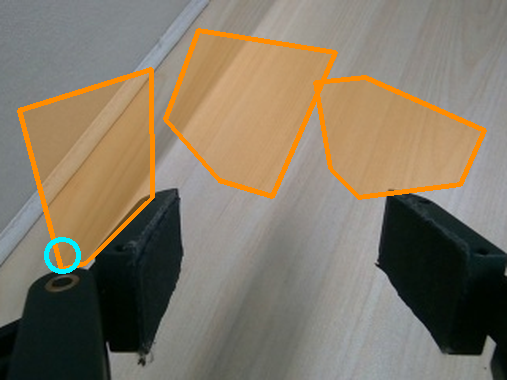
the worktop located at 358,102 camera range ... 0.205 meters
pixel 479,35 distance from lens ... 0.229 meters
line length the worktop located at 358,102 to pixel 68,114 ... 0.157 meters
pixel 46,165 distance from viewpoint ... 0.165 meters
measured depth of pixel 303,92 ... 0.206 meters
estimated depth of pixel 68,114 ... 0.163 meters
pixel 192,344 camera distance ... 0.153 meters
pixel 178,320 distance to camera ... 0.156 meters
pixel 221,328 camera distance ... 0.156 meters
